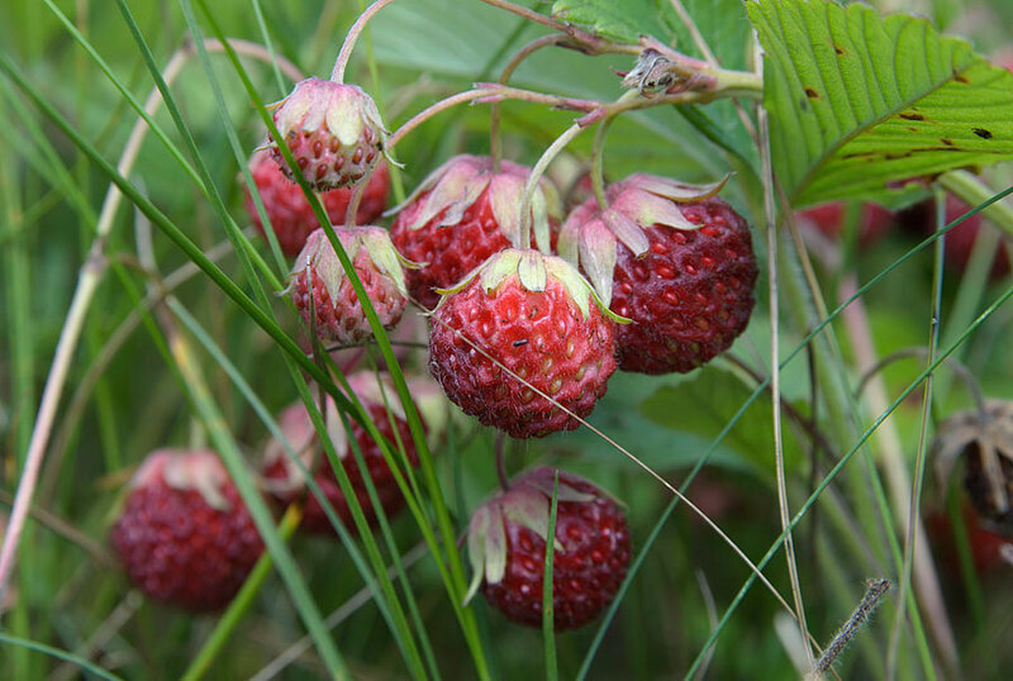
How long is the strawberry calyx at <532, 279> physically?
Around 1.4 cm, longest side.
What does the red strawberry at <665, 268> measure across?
That'd be about 1.5 cm.
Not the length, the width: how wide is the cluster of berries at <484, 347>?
Roughly 5.3 cm.
